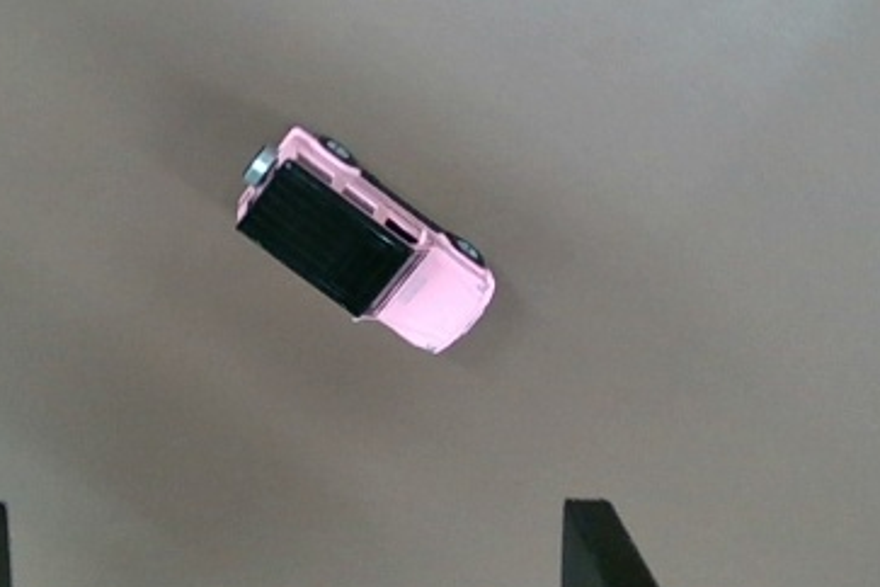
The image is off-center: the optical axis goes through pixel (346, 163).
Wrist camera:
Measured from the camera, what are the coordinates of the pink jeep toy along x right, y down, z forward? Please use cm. (-1.7, 1.9, 41.4)
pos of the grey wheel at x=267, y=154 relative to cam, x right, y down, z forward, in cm (-3.7, -0.4, 43.9)
